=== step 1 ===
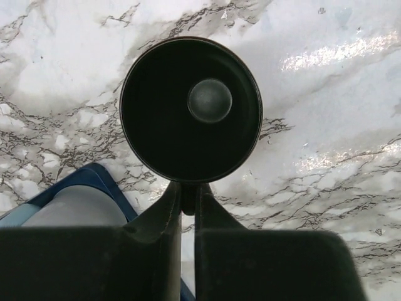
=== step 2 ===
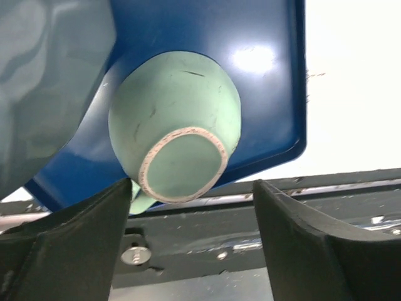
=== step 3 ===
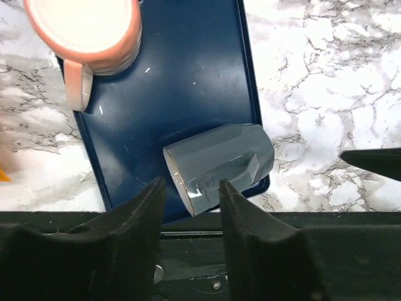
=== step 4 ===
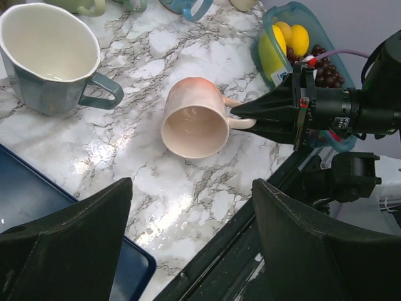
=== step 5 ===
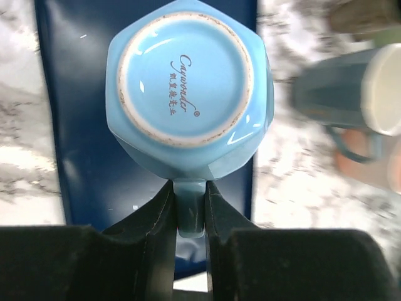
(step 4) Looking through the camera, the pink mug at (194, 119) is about 342mm away.
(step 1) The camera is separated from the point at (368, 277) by 218mm.
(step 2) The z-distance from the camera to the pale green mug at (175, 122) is 111mm.
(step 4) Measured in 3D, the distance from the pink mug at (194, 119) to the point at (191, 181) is 113mm.
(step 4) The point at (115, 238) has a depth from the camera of 121mm.
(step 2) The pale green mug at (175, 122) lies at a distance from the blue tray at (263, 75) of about 87mm.
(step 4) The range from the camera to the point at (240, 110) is 317mm.
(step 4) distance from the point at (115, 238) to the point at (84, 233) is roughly 34mm
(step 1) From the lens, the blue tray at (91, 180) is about 229mm away.
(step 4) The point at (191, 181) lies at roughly 404mm from the camera.
